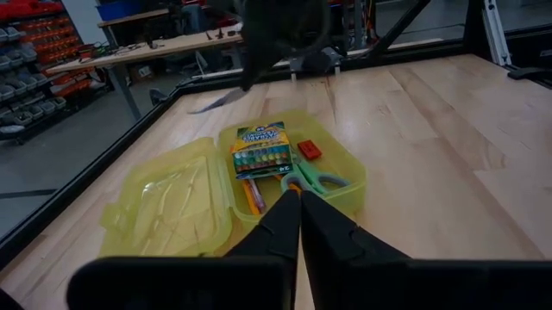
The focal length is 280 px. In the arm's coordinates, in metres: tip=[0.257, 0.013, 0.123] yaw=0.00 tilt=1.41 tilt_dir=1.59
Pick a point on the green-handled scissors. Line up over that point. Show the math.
Green-handled scissors: pixel (315, 182)
Spot straight below the gripper: below the image
Error right in the image ≈ 0.013 m
Error up in the image ≈ 0.176 m
Image right, in the arm's axes = (cos(yaw), sin(yaw)) = (cos(0.00), sin(0.00)) = (1.000, 0.000)
Image up, in the arm's axes = (-sin(yaw), cos(yaw)) = (0.000, 1.000)
Move = error right × image right + error up × image up = 0.013 × (1.000, 0.000) + 0.176 × (0.000, 1.000) = (0.013, 0.176) m
Goal = tip + move = (0.257, 0.013) + (0.013, 0.176) = (0.270, 0.189) m
Length of the move = √(0.013² + 0.176²) = 0.176 m
Already lined up (within 0.02 m)? 0.176 ≥ 0.02, so no
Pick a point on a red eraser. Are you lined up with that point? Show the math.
Red eraser: pixel (310, 150)
Spot straight below the gripper: below the image
Error right in the image ≈ 0.015 m
Error up in the image ≈ 0.257 m
Image right, in the arm's axes = (cos(yaw), sin(yaw)) = (cos(0.00), sin(0.00)) = (1.000, 0.000)
Image up, in the arm's axes = (-sin(yaw), cos(yaw)) = (0.000, 1.000)
Move = error right × image right + error up × image up = 0.015 × (1.000, 0.000) + 0.257 × (0.000, 1.000) = (0.015, 0.257) m
Goal = tip + move = (0.257, 0.013) + (0.015, 0.257) = (0.272, 0.270) m
Length of the move = √(0.015² + 0.257²) = 0.257 m
Lined up (within 0.02 m)? 0.257 ≥ 0.02, so no
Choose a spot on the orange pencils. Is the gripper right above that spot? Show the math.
Orange pencils: pixel (250, 197)
Spot straight below the gripper: below the image
Error right in the image ≈ -0.061 m
Error up in the image ≈ 0.166 m
Image right, in the arm's axes = (cos(yaw), sin(yaw)) = (cos(0.00), sin(0.00)) = (1.000, 0.000)
Image up, in the arm's axes = (-sin(yaw), cos(yaw)) = (0.000, 1.000)
Move = error right × image right + error up × image up = -0.061 × (1.000, 0.000) + 0.166 × (0.000, 1.000) = (-0.061, 0.166) m
Goal = tip + move = (0.257, 0.013) + (-0.061, 0.166) = (0.196, 0.179) m
Length of the move = √((-0.061)² + 0.166²) = 0.177 m
Lined up (within 0.02 m)? 0.177 ≥ 0.02, so no
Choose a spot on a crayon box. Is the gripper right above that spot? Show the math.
Crayon box: pixel (260, 149)
Spot straight below the gripper: below the image
Error right in the image ≈ -0.047 m
Error up in the image ≈ 0.225 m
Image right, in the arm's axes = (cos(yaw), sin(yaw)) = (cos(0.00), sin(0.00)) = (1.000, 0.000)
Image up, in the arm's axes = (-sin(yaw), cos(yaw)) = (0.000, 1.000)
Move = error right × image right + error up × image up = -0.047 × (1.000, 0.000) + 0.225 × (0.000, 1.000) = (-0.047, 0.225) m
Goal = tip + move = (0.257, 0.013) + (-0.047, 0.225) = (0.210, 0.238) m
Length of the move = √((-0.047)² + 0.225²) = 0.230 m
Lined up (within 0.02 m)? 0.230 ≥ 0.02, so no
